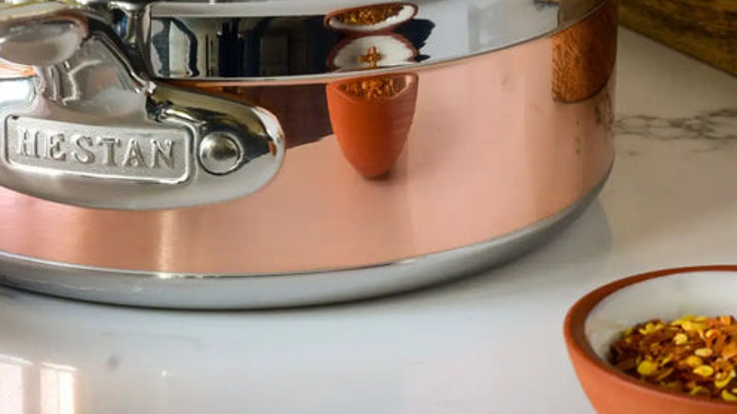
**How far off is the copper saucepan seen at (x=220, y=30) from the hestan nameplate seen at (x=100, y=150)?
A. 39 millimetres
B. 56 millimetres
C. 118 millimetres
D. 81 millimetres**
A

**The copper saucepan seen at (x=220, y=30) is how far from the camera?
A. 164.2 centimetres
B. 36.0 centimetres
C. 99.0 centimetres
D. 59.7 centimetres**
D

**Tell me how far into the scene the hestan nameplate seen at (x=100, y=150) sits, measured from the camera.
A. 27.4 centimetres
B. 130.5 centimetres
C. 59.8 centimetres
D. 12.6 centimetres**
C

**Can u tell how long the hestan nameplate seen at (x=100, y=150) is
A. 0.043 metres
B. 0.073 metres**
A

